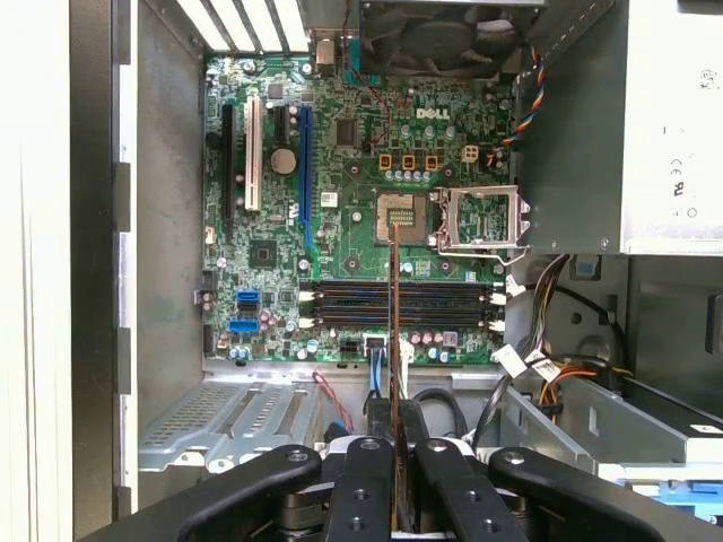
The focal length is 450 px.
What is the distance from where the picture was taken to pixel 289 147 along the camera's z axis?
1.159 ft

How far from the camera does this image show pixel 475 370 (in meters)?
0.373

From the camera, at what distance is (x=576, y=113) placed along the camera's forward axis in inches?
10.45

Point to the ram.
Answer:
(394, 328)

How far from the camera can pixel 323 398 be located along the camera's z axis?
37.1 cm

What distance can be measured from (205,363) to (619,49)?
35.0 cm

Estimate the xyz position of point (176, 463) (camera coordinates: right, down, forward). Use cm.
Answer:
(-9.3, 9.4, 22.2)

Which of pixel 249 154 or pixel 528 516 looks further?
pixel 249 154

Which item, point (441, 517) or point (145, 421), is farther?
point (145, 421)

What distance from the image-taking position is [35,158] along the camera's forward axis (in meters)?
0.361

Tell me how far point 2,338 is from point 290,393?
24.8 cm

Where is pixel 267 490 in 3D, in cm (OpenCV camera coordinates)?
(-2.1, 4.7, 9.7)

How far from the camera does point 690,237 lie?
0.719 feet

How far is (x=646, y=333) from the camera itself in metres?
0.344

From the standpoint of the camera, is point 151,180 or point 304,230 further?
point 304,230

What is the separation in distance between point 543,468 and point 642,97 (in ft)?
0.646

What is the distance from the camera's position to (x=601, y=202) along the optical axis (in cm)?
23.7

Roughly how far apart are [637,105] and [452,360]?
0.222m
